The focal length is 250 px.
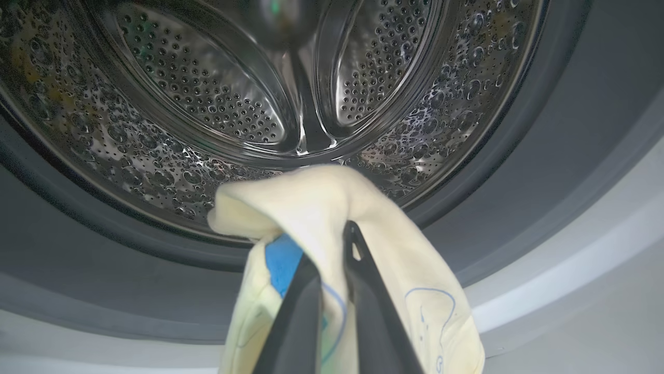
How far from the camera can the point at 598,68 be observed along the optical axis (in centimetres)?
9.6

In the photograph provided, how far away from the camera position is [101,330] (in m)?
0.148

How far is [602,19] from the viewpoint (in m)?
0.089

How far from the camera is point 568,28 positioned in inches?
3.96

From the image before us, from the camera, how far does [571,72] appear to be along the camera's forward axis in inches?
4.12
